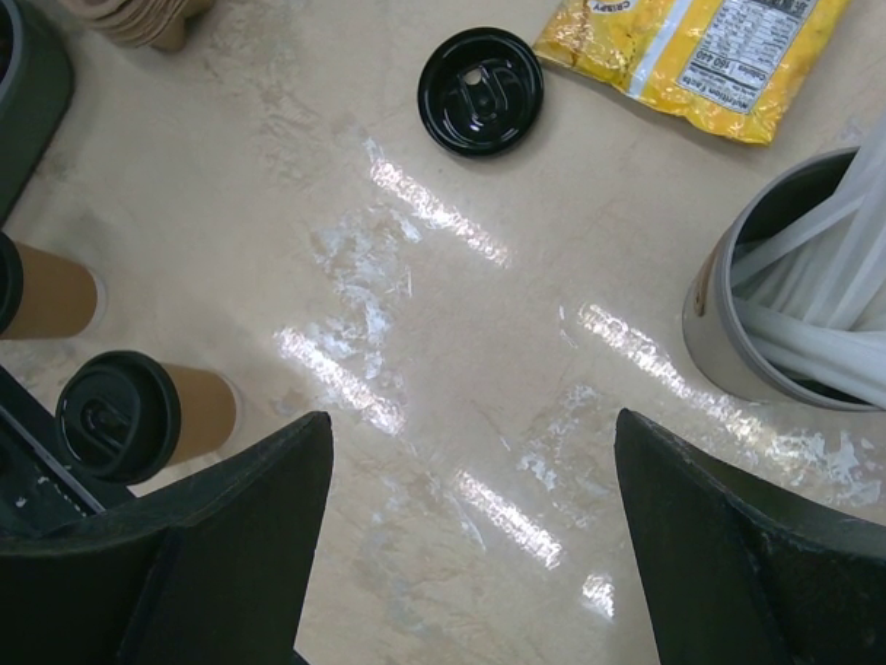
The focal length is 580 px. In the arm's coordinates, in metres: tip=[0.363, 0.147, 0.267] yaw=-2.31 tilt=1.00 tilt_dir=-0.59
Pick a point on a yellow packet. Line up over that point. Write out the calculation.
Yellow packet: at (723, 61)
Spot straight below the gripper: (559, 417)
Error right in the image ~ 0.110 m
Error up in the image ~ 0.222 m
Image right, in the arm's axes = (cos(yaw), sin(yaw)) = (cos(-2.31), sin(-2.31)) = (-0.674, -0.739)
Image up, in the arm's axes = (-sin(yaw), cos(yaw)) = (0.739, -0.674)
Move = error right * image right + error up * image up = 0.110 * (-0.674, -0.739) + 0.222 * (0.739, -0.674) = (0.090, -0.231) m
New position = tip + move = (0.363, 0.147) + (0.090, -0.231) = (0.453, -0.084) m
Distance to move = sqrt(0.090**2 + (-0.231)**2) = 0.248 m
Lined up before the move (within 0.02 m)? 0.248 >= 0.02, so no
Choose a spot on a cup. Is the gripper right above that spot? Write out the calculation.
Cup: at (134, 414)
Spot straight below the gripper: (559, 417)
Error right in the image ~ -0.251 m
Error up in the image ~ 0.002 m
Image right, in the arm's axes = (cos(yaw), sin(yaw)) = (cos(-2.31), sin(-2.31)) = (-0.674, -0.739)
Image up, in the arm's axes = (-sin(yaw), cos(yaw)) = (0.739, -0.674)
Move = error right * image right + error up * image up = -0.251 * (-0.674, -0.739) + 0.002 * (0.739, -0.674) = (0.171, 0.184) m
New position = tip + move = (0.363, 0.147) + (0.171, 0.184) = (0.534, 0.331) m
Distance to move = sqrt(0.171**2 + 0.184**2) = 0.251 m
Lined up (within 0.02 m)? 0.251 >= 0.02, so no
